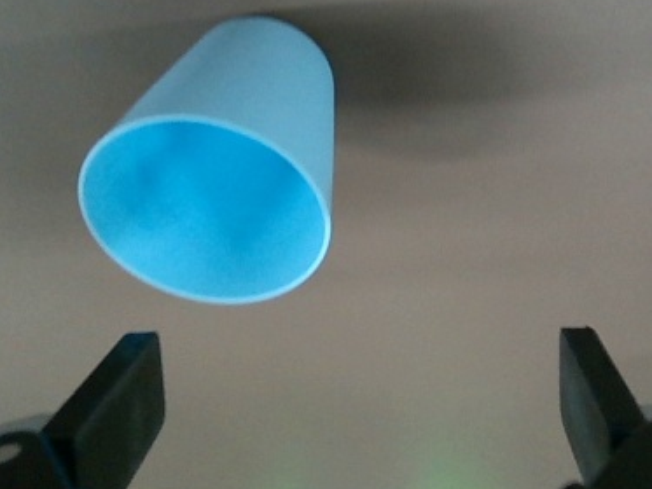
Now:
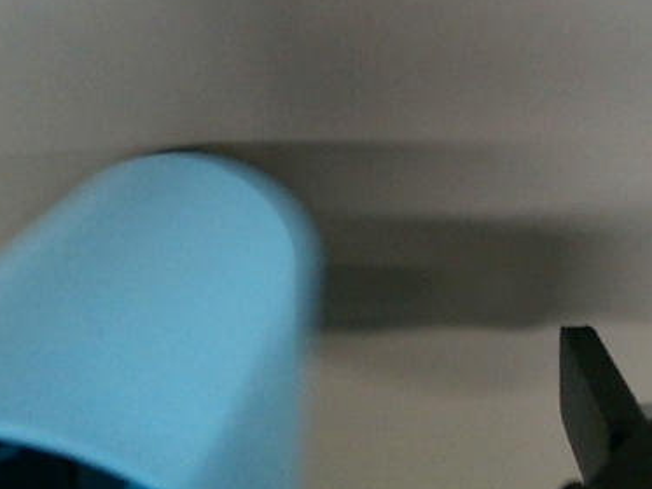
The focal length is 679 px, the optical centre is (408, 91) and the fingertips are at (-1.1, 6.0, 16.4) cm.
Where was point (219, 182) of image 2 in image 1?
[284, 32]
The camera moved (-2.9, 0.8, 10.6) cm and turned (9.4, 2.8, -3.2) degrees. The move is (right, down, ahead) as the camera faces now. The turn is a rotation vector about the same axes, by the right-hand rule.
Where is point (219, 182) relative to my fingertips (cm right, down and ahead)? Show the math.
Match in image 1: (284, 32)
Lens distortion: too large to triangulate
Depth by eye ~ 15.0 cm
Right of the camera = (x - centre x) * depth / focal length = (219 - 408) * 15.0 / 679 = -4.2 cm
Down from the camera = (y - centre y) * depth / focal length = (182 - 91) * 15.0 / 679 = 2.0 cm
From the fingertips = (right, down, depth) - fingertips = (-4.2, 2.0, 15.0) - (-1.1, 6.0, 16.4) = (-3.1, -4.0, -1.4) cm
Between the fingers? no
